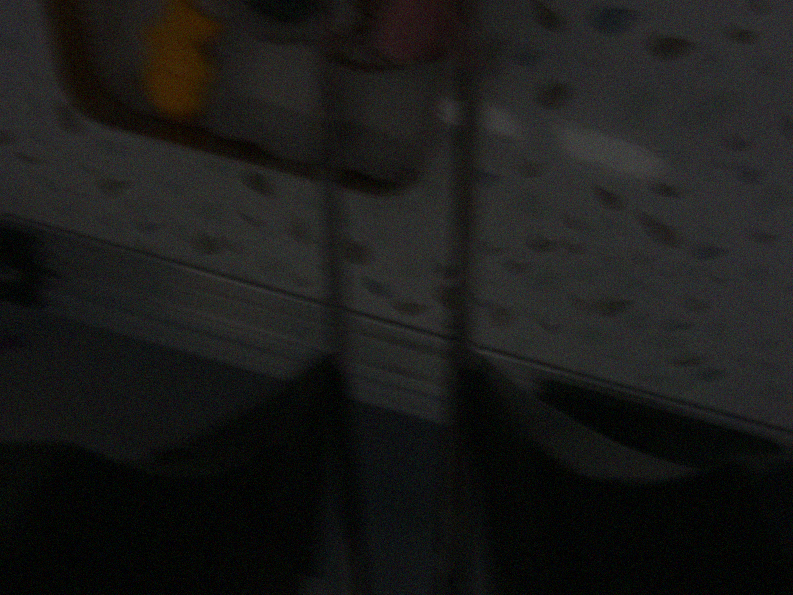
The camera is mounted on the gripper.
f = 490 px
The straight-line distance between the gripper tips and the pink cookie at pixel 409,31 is 16.0 cm.
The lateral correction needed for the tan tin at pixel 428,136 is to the right.
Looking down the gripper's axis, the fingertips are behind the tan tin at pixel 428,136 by 12.8 cm.
